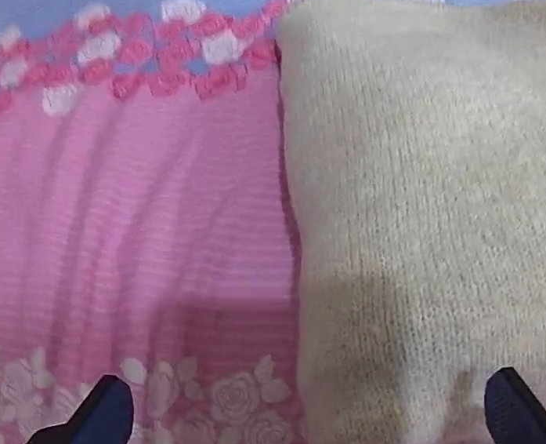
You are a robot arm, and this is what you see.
How far does the folded beige knit garment at pixel (x=504, y=217) lie from the point of view of this shot in m?
Answer: Around 0.159 m
Could you tell me how far apart the surface at (x=334, y=199) and the folded beige knit garment at pixel (x=504, y=217) really are in m?
Answer: Around 0.065 m
distance camera the surface at (x=178, y=423)
Use m.
Answer: Around 0.201 m
What is the depth value of the surface at (x=334, y=199) in m?
Answer: Around 0.187 m
